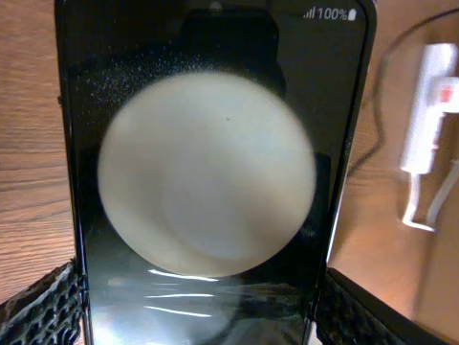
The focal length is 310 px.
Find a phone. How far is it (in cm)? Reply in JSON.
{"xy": [205, 172], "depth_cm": 8.0}
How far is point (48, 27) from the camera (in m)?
0.145
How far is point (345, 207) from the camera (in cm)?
40.0
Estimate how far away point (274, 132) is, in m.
0.079
